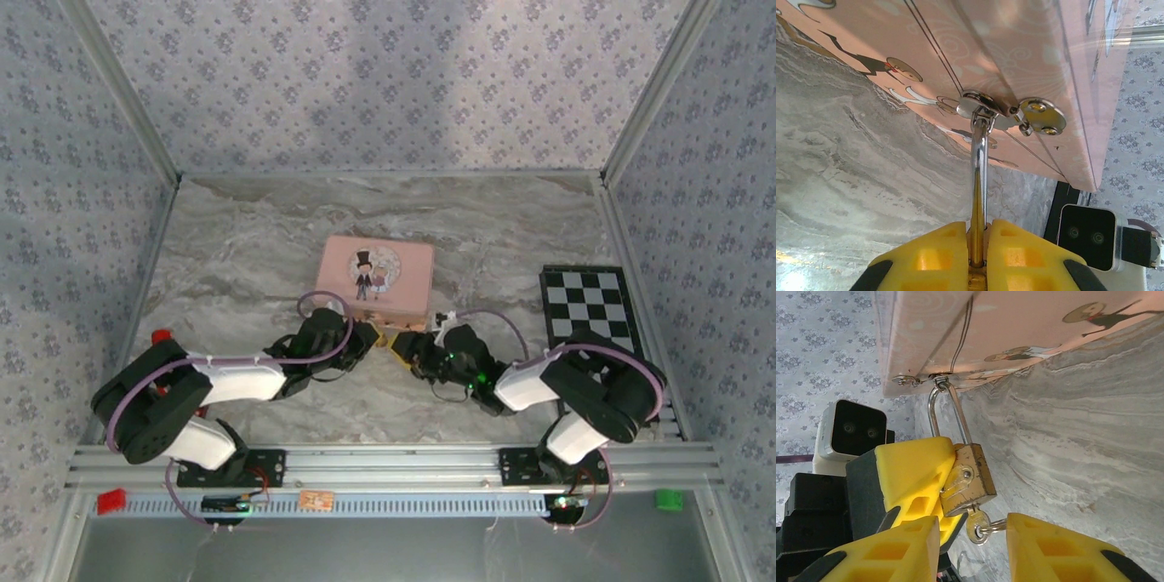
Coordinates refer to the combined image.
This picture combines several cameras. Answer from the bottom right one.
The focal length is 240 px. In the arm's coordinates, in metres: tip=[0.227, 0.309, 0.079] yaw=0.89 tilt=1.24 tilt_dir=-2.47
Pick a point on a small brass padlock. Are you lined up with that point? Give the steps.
Small brass padlock: at (969, 479)
Going straight down, the gripper lands at: (1095, 497)
Gap right in the image ≈ -0.015 m
Gap up in the image ≈ 0.014 m
Image right, in the arm's axes = (cos(yaw), sin(yaw)) = (cos(0.89), sin(0.89)) = (0.629, 0.777)
Image up, in the arm's axes = (-sin(yaw), cos(yaw)) = (-0.777, 0.629)
Move = gap right · image right + gap up · image up = -0.015 · (0.629, 0.777) + 0.014 · (-0.777, 0.629) = (-0.020, -0.003) m
Goal = tip + move = (0.227, 0.309) + (-0.020, -0.003) = (0.207, 0.306) m
Length of the move = √((-0.020)² + (-0.003)²) = 0.02022 m
Lined up (within 0.02 m)? 0.02022 ≥ 0.02, so no
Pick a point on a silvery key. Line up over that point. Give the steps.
Silvery key: at (977, 524)
Going straight down, the gripper lands at: (1095, 497)
Gap right in the image ≈ -0.008 m
Gap up in the image ≈ -0.006 m
Image right, in the arm's axes = (cos(yaw), sin(yaw)) = (cos(0.89), sin(0.89)) = (0.629, 0.777)
Image up, in the arm's axes = (-sin(yaw), cos(yaw)) = (-0.777, 0.629)
Move = gap right · image right + gap up · image up = -0.008 · (0.629, 0.777) + (-0.006) · (-0.777, 0.629) = (0.000, -0.010) m
Goal = tip + move = (0.227, 0.309) + (0.000, -0.010) = (0.227, 0.299) m
Length of the move = √(0.000² + (-0.010)²) = 0.010 m
Lined up before moving (within 0.02 m)? 0.010 < 0.02, so yes
